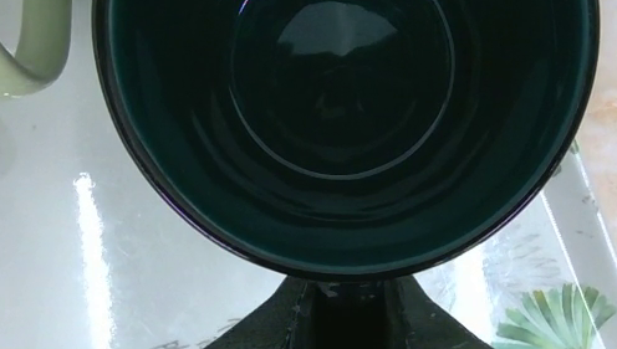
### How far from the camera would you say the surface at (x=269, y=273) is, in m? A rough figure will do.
0.20m

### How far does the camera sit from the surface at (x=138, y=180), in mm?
193mm

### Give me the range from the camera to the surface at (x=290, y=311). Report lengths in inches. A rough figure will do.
4in

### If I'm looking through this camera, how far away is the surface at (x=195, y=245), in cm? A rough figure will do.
20cm

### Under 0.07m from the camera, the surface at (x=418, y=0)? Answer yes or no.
no

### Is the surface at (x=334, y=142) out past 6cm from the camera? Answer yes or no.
yes

